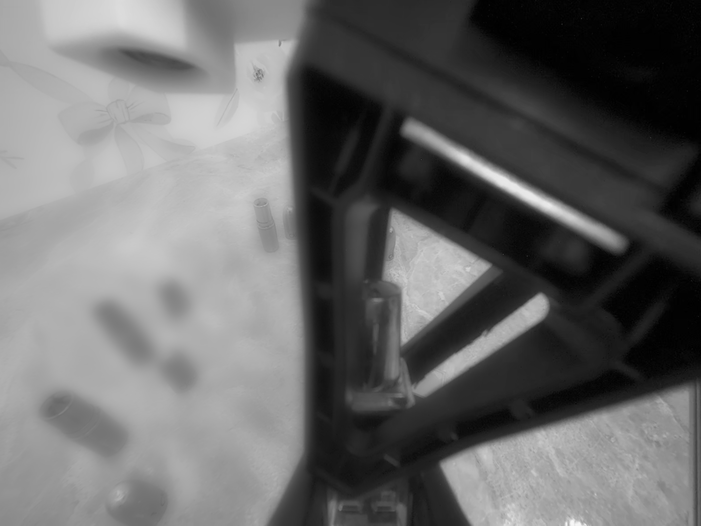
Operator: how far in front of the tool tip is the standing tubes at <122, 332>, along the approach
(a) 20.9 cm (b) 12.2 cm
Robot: (b) 12.2 cm
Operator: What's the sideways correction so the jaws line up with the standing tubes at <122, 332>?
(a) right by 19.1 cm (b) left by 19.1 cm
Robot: (b) left by 19.1 cm
